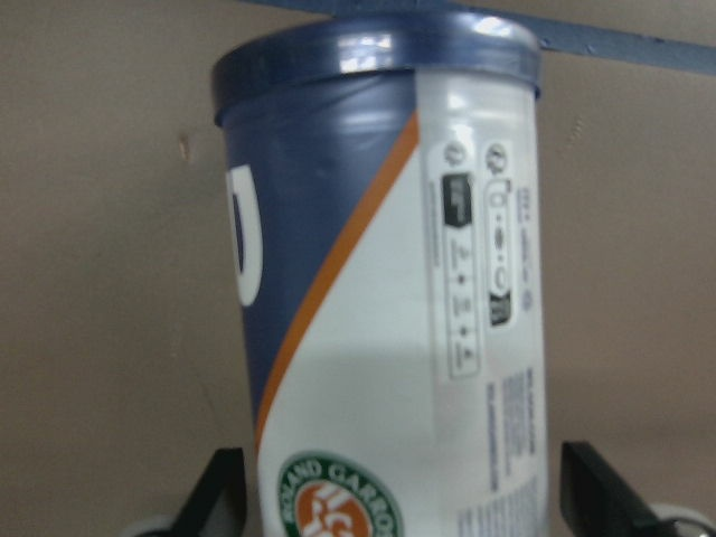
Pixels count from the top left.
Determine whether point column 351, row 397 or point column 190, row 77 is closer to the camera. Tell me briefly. Looks like point column 351, row 397.
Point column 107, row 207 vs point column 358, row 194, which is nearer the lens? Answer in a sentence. Point column 358, row 194 is nearer.
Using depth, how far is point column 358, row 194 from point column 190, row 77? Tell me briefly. Approximately 4 inches.
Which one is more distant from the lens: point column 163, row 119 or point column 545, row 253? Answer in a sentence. Point column 545, row 253 is the farther one.
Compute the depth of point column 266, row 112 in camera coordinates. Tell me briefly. Approximately 4 inches.
